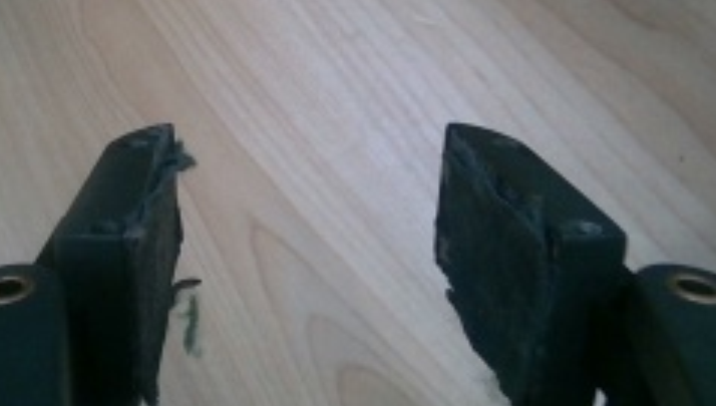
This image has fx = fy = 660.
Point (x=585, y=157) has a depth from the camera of 7.4 inches.
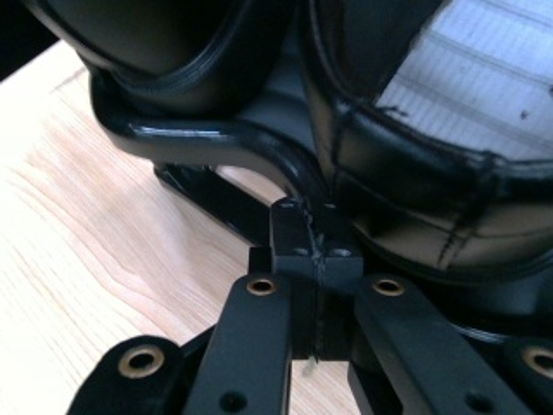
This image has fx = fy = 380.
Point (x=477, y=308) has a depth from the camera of 3.6 inches.
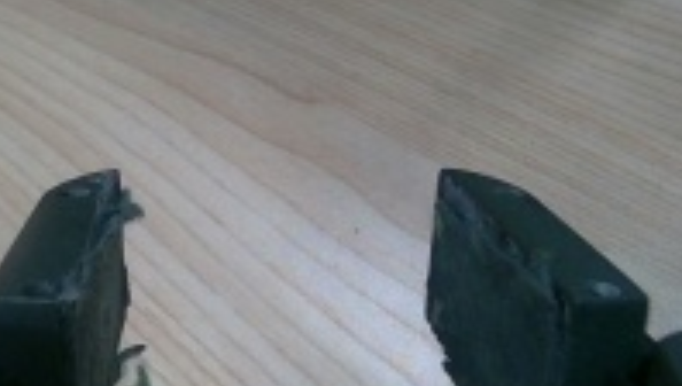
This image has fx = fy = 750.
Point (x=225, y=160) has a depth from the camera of 8.1 inches.
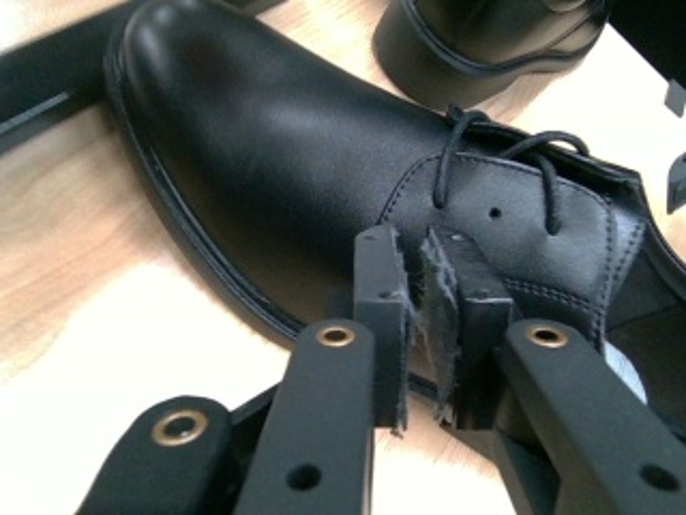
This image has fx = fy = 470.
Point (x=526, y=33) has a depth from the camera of 9.7 inches.
